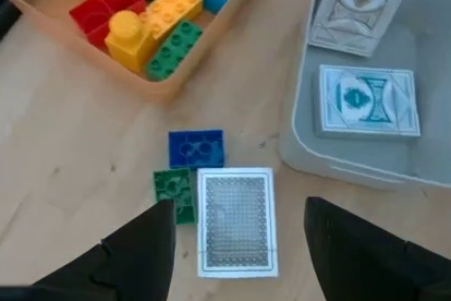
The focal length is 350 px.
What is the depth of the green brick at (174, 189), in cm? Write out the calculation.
Actual span ≈ 4.5 cm
Opposite edges: (173, 169), (176, 223)
Span in the image = √((176 − 173)² + (223 − 169)²) = 54 px
Distance = focal length × actual span / span in the image = 350 × 4.5 / 54 = 29.2 cm
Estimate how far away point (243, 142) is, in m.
0.333
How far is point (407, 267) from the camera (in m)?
0.063
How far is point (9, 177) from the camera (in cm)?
31.6
